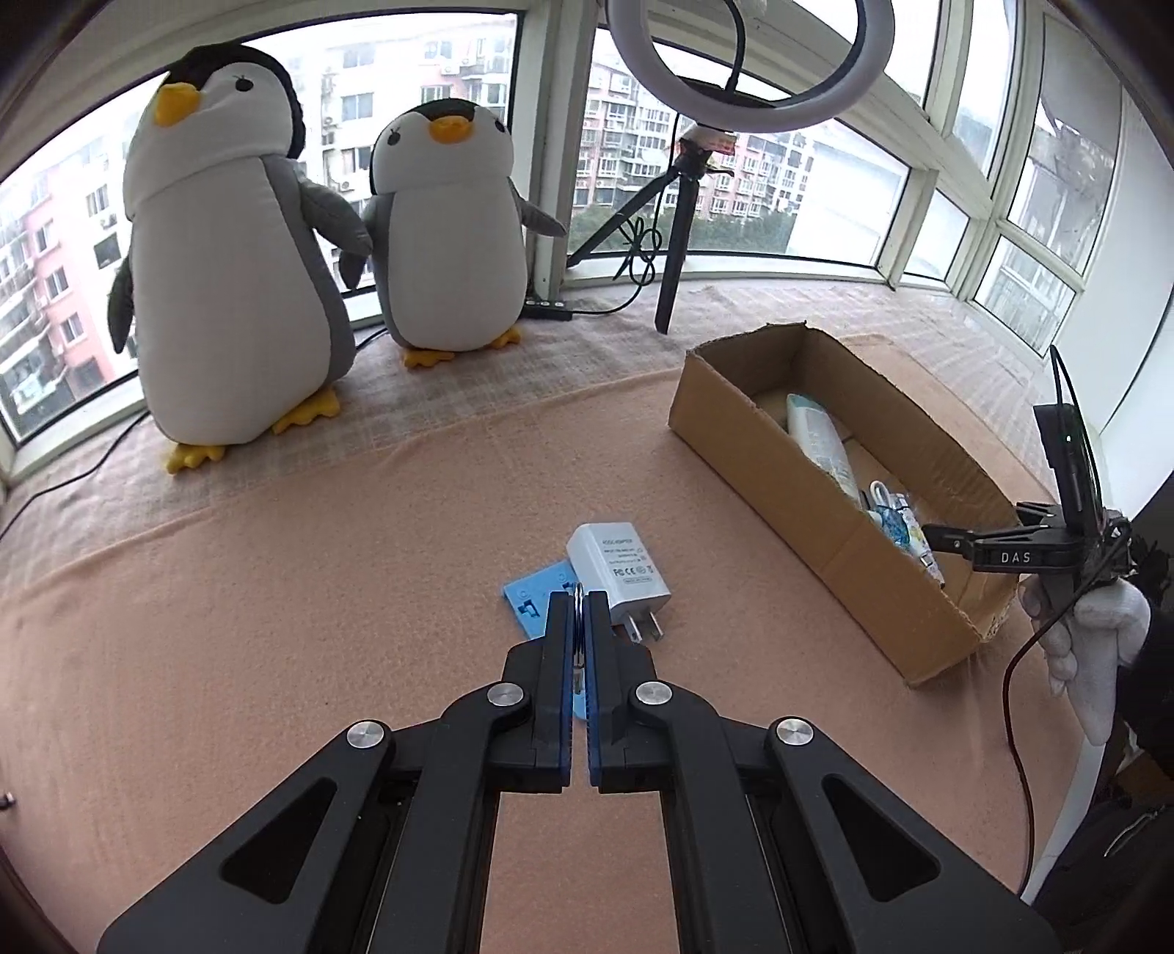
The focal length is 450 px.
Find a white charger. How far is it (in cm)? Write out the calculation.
Pixel: (609, 558)
Endpoints: (589, 523), (655, 639)
Size in pixels = √((655 − 589)² + (639 − 523)²) = 133 px
Real size ≈ 6.4 cm
Distance = focal length × real size ÷ size in pixels = 450 × 6.4 ÷ 133 = 21.7 cm
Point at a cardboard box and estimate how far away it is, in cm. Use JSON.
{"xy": [727, 439], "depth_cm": 26.5}
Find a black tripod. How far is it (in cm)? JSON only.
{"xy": [690, 164], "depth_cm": 35.6}
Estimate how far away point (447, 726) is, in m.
0.068
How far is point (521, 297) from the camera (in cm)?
34.8
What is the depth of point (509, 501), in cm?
25.4
